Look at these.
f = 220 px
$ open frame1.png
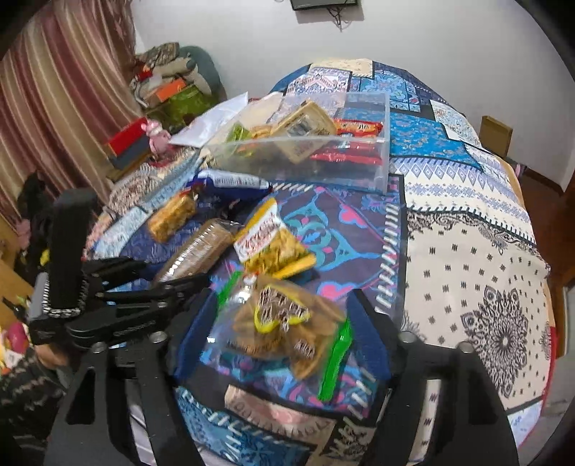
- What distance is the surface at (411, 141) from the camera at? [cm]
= 29.1
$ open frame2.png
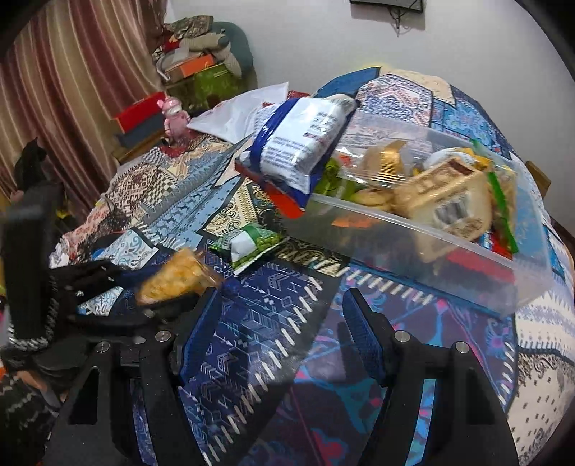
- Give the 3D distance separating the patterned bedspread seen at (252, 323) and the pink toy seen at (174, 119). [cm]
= 96.8
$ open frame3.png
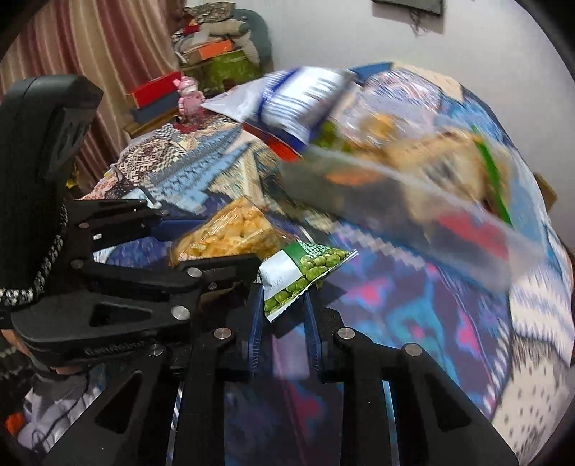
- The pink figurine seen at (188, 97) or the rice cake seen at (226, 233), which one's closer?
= rice cake
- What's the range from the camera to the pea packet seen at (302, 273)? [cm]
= 10.9
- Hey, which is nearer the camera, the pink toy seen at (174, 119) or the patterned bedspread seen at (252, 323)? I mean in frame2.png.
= patterned bedspread
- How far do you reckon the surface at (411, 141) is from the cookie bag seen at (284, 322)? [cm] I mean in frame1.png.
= 33.6
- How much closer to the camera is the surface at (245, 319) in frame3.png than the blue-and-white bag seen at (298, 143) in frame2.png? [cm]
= 4.9
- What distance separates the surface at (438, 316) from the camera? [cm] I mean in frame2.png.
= 13.9
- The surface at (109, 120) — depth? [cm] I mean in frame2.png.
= 103.5
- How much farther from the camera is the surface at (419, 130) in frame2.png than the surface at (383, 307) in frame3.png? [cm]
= 5.6
